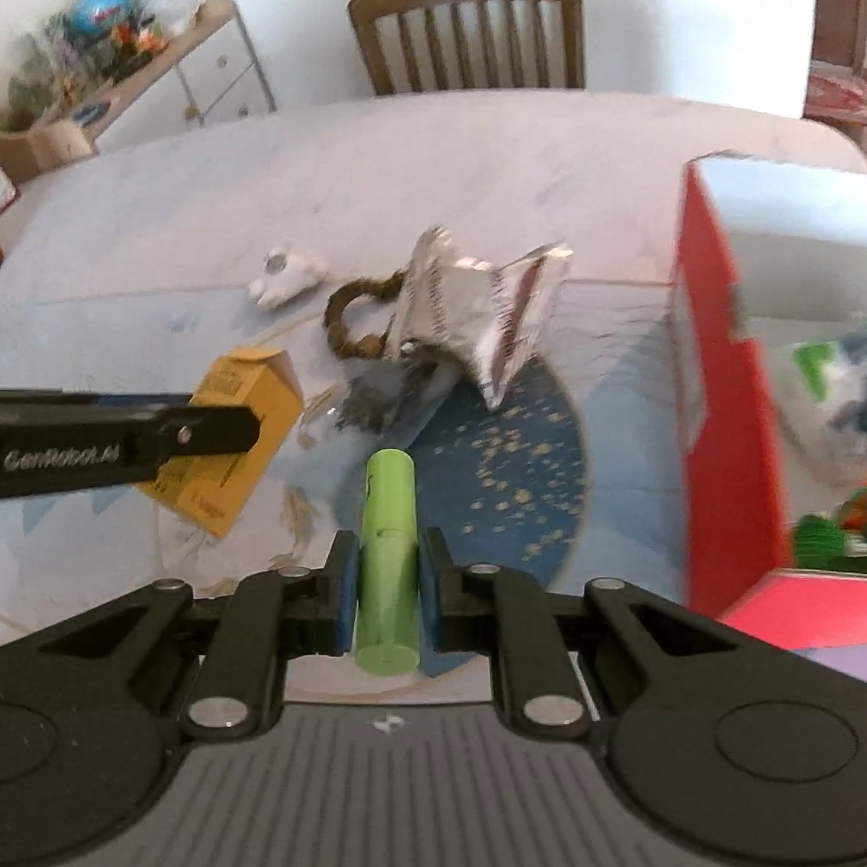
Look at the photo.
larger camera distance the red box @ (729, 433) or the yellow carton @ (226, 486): The yellow carton
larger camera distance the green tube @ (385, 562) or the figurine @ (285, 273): The figurine
